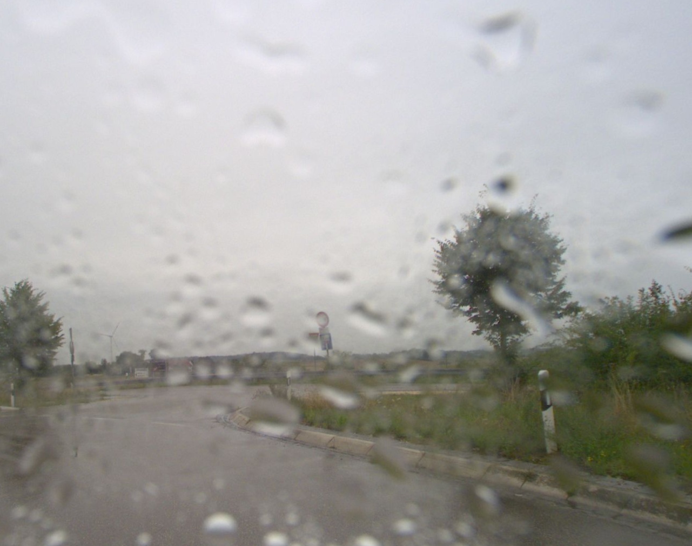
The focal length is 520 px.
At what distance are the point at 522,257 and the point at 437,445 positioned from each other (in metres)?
9.32

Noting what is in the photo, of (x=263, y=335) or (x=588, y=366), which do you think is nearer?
(x=588, y=366)

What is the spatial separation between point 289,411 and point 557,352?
19.2 ft

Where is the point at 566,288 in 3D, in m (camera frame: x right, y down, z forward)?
(5.93, 0.58, 17.03)

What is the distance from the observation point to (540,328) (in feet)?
54.6

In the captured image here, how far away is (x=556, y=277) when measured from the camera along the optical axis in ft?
56.9

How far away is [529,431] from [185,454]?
483 centimetres

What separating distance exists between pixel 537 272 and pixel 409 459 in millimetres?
11175

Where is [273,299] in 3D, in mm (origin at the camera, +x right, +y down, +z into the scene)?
(-2854, 970, 19943)

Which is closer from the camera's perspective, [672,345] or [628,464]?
[628,464]

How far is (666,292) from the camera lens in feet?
43.5

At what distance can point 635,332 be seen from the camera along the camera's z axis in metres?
12.0

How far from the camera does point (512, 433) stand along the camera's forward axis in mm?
7224

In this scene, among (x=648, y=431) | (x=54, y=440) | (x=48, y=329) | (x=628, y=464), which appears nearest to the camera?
(x=628, y=464)

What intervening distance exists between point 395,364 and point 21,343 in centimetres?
2198

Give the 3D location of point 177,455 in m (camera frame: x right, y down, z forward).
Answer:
(-2.61, 2.80, 7.56)

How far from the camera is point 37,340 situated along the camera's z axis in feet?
81.7

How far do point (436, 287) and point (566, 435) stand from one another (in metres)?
10.5

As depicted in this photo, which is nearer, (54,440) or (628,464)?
(628,464)

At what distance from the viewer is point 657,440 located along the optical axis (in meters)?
7.01

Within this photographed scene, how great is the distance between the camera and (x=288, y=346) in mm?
20046

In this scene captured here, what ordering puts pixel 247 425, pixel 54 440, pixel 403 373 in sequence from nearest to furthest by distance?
1. pixel 54 440
2. pixel 247 425
3. pixel 403 373

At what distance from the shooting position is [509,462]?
22.2 feet
